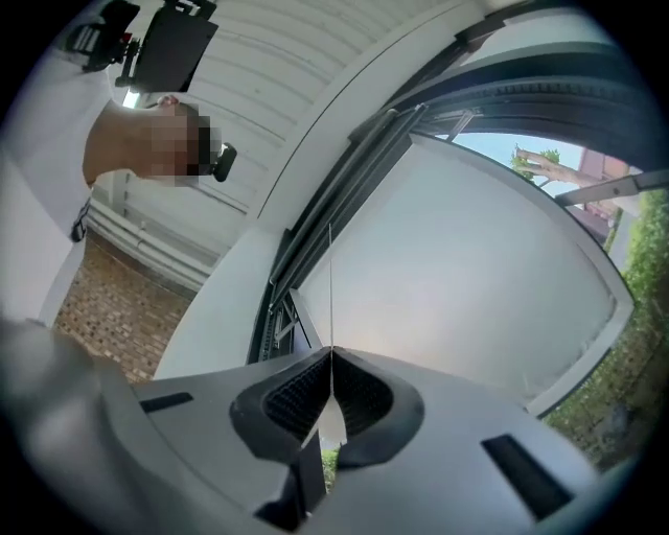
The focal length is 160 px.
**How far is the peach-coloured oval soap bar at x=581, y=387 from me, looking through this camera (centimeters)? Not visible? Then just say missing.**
missing

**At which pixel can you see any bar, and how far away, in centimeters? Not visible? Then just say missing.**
x=345, y=177, 48.3 centimetres

